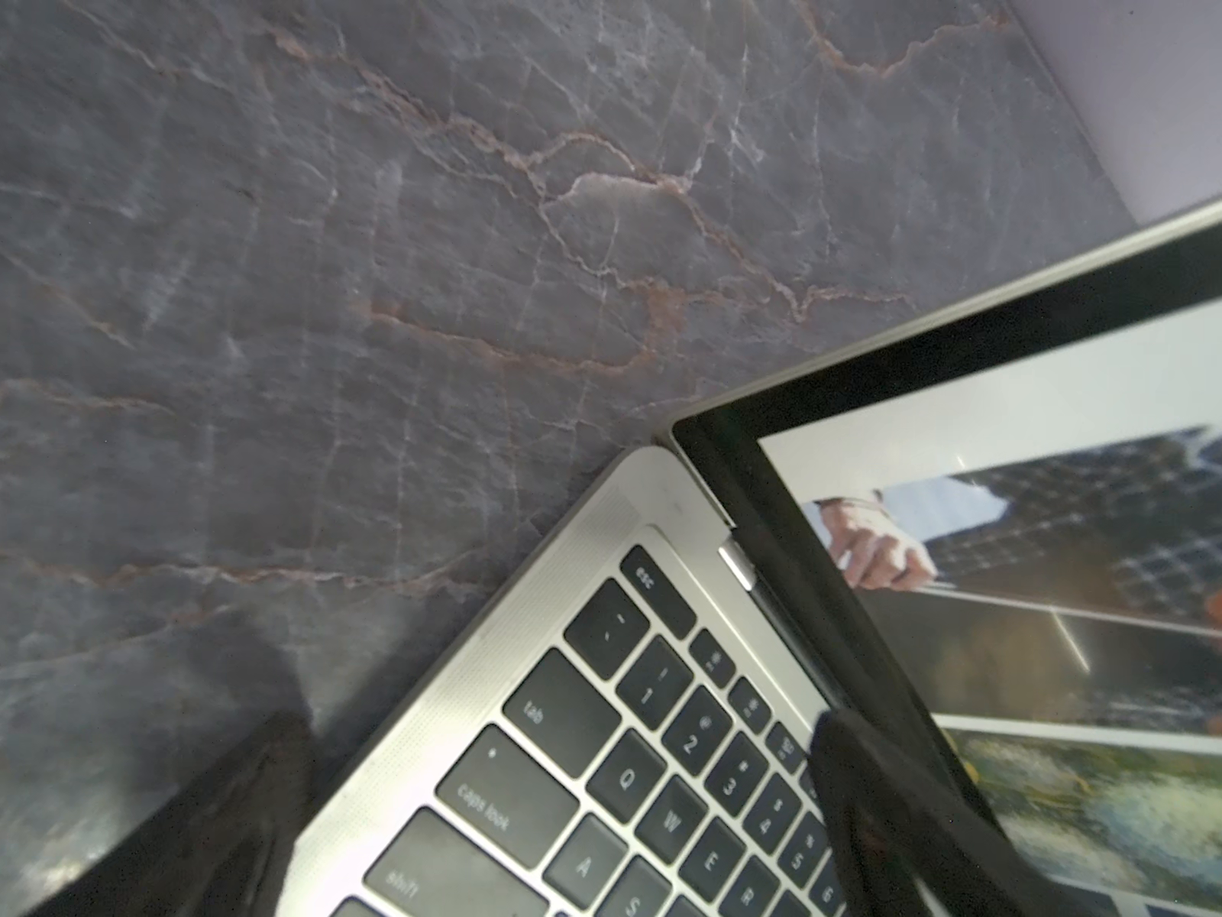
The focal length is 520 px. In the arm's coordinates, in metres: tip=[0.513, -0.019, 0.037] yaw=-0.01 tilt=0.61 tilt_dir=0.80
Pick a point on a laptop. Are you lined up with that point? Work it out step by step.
Laptop: at (582, 772)
Where the gripper would land if it went straight down: (524, 709)
Error right in the picture ≈ 0.013 m
Error up in the picture ≈ -0.016 m
Picture right, in the arm's axes = (cos(yaw), sin(yaw)) = (cos(-0.01), sin(-0.01)) = (1.000, -0.010)
Picture up, in the arm's axes = (-sin(yaw), cos(yaw)) = (0.010, 1.000)
Move = error right × picture right + error up × picture up = 0.013 × (1.000, -0.010) + (-0.016) × (0.010, 1.000) = (0.013, -0.016) m
New position = tip + move = (0.513, -0.019) + (0.013, -0.016) = (0.526, -0.035) m
Distance to move = √(0.013² + (-0.016)²) = 0.021 m
Lined up (within 0.02 m)? 0.021 ≥ 0.02, so no
